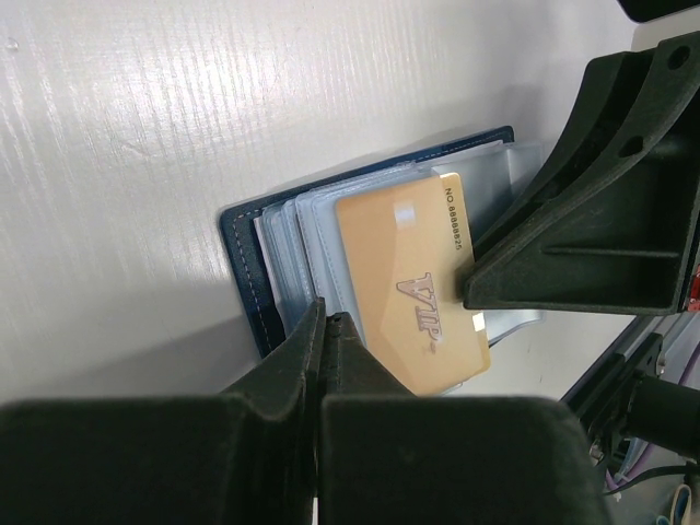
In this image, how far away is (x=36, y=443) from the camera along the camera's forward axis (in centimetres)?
3.0

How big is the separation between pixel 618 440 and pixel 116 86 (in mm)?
497

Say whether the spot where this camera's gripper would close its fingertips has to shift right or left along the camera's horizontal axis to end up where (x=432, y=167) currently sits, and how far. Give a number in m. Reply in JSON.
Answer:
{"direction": "right", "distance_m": 0.040}

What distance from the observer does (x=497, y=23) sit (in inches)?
8.41

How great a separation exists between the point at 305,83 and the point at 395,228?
0.060m

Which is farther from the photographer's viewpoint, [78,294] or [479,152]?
[479,152]

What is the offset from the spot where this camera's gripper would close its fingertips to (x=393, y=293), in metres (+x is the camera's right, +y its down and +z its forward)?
(0.022, -0.009, 0.014)

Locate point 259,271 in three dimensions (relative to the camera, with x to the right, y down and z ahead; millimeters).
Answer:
(-31, 1, 145)

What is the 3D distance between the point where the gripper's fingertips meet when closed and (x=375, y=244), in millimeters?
32

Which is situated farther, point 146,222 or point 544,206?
point 544,206

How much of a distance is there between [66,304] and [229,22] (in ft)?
0.307

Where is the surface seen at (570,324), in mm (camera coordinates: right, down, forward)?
(167, 43, 327)

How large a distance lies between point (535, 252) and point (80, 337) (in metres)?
0.154

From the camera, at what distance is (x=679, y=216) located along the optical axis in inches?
6.21

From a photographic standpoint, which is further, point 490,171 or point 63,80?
point 490,171

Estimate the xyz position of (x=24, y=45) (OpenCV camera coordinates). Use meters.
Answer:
(-0.077, -0.052, 0.099)

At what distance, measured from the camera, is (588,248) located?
164mm

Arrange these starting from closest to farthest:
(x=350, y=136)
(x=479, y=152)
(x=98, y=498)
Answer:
(x=98, y=498), (x=350, y=136), (x=479, y=152)

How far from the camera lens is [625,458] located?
0.445 meters

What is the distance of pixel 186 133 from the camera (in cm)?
12.5

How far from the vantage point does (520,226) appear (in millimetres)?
167

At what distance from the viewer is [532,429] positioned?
31 mm

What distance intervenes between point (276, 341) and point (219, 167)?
6.2cm

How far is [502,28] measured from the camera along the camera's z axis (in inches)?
8.54

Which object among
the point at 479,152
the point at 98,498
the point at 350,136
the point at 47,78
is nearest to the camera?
the point at 98,498

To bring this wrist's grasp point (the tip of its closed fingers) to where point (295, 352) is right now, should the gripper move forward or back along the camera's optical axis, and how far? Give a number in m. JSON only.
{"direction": "back", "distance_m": 0.050}

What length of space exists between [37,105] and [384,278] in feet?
0.374
